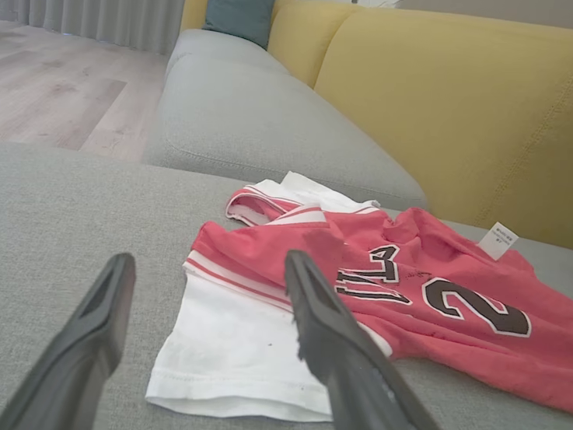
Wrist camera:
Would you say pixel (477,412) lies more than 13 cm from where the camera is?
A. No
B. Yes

B

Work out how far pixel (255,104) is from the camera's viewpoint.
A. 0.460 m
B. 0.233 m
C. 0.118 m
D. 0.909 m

D

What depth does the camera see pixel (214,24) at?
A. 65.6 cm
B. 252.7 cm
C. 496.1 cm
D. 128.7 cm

B

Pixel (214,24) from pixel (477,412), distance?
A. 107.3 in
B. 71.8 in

A

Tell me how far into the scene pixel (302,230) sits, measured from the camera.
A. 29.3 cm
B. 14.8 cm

A

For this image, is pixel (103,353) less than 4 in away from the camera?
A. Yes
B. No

A

